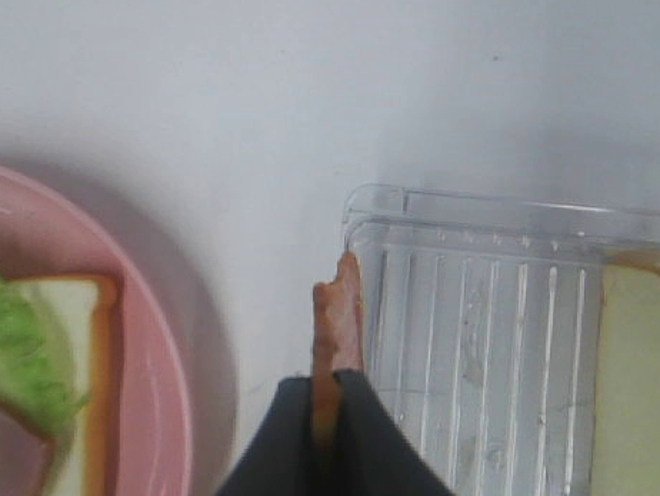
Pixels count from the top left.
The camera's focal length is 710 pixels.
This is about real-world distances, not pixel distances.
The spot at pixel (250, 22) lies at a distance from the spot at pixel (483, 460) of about 0.201 m.
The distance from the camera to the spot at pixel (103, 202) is 0.289 m.
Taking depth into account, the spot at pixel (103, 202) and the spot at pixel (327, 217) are 0.092 m apart.
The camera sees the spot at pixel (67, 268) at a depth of 0.282 m.
